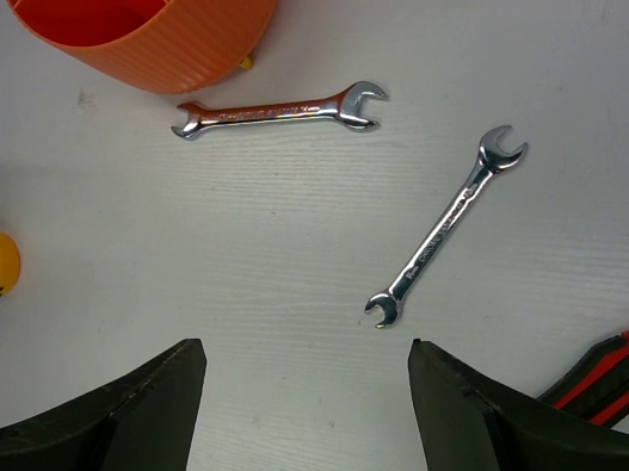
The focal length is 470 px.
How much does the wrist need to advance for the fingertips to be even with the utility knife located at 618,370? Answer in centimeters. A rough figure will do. Approximately 4 centimeters.
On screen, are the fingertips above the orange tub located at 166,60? No.
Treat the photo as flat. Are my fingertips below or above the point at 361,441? Above.
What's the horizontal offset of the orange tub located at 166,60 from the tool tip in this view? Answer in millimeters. Left: 77 millimeters.
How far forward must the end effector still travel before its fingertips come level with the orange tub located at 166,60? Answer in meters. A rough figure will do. Approximately 0.18 meters.
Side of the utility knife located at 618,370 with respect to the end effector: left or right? Right.
